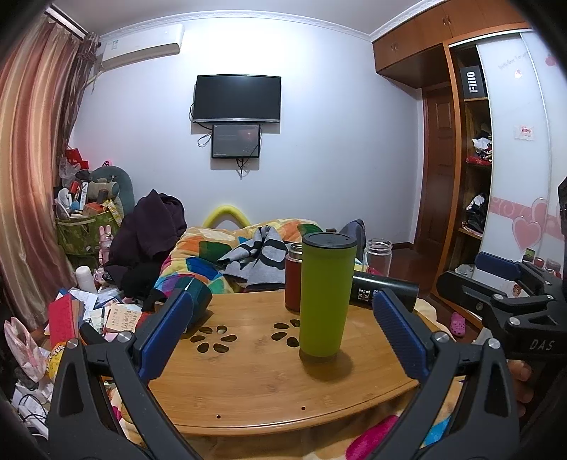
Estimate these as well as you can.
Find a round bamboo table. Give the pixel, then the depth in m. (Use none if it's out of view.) (255,382), 0.232 m
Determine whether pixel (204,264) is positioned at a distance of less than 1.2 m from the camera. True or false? True.
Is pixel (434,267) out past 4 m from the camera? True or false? False.
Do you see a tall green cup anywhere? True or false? True.
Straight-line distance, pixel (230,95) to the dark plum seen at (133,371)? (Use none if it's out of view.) none
